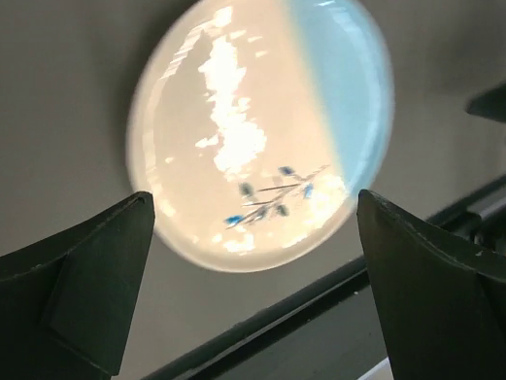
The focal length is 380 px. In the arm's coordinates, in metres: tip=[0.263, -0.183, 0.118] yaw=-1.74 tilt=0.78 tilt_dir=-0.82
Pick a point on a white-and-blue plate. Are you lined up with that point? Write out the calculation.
White-and-blue plate: at (262, 111)
Going straight down, the gripper lands at: (173, 144)
Offset right in the image ≈ 0.064 m
Offset up in the image ≈ 0.014 m
Image right, in the arm's axes = (cos(yaw), sin(yaw)) = (cos(-1.74), sin(-1.74)) = (-0.168, -0.986)
Image up, in the arm's axes = (-sin(yaw), cos(yaw)) = (0.986, -0.168)
Move = offset right × image right + offset up × image up = 0.064 × (-0.168, -0.986) + 0.014 × (0.986, -0.168) = (0.003, -0.065) m
New position = tip + move = (0.263, -0.183) + (0.003, -0.065) = (0.266, -0.248) m
Length of the move = √(0.003² + (-0.065)²) = 0.065 m
Lined up (within 0.02 m)? 0.065 ≥ 0.02, so no
